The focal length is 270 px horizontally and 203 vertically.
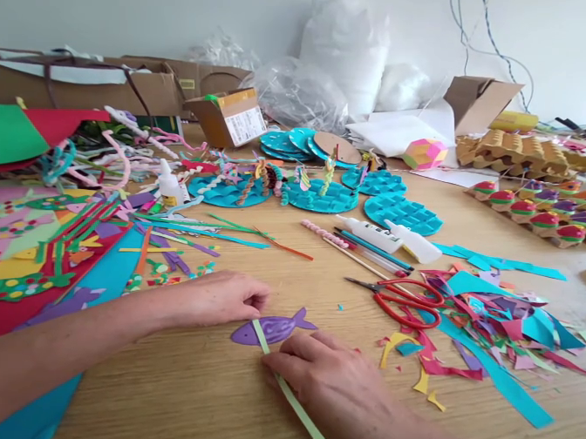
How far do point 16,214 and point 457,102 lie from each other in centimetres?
116.9

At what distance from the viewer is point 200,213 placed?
1.424ft

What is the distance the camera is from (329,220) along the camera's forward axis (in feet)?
1.485

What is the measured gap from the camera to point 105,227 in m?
0.370

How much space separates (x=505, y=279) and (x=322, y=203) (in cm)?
30.8

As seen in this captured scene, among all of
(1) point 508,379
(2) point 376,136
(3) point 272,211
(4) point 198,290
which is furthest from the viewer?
(2) point 376,136

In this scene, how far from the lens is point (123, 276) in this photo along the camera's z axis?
0.311 metres

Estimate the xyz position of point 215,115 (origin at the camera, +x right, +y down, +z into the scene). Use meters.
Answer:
(-0.163, -0.288, 0.599)

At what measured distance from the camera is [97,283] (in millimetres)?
296

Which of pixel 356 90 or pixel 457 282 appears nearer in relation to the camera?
pixel 457 282

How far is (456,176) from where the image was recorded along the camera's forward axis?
2.244ft

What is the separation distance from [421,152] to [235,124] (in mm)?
429

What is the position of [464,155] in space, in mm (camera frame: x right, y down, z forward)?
(455, -221, 742)

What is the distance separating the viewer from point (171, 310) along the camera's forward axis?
0.190 m

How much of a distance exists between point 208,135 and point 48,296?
519mm

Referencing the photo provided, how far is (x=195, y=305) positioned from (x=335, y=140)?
645mm

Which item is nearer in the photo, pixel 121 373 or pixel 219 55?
pixel 121 373

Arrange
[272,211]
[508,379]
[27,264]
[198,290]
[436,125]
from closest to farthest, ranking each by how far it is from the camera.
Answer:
[198,290] < [508,379] < [27,264] < [272,211] < [436,125]

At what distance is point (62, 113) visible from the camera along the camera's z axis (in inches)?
18.72

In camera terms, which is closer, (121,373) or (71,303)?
(121,373)

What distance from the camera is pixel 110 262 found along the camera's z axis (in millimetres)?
324

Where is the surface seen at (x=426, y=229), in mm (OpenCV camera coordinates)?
(222, 24, 453)

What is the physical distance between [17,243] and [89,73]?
15.68 inches
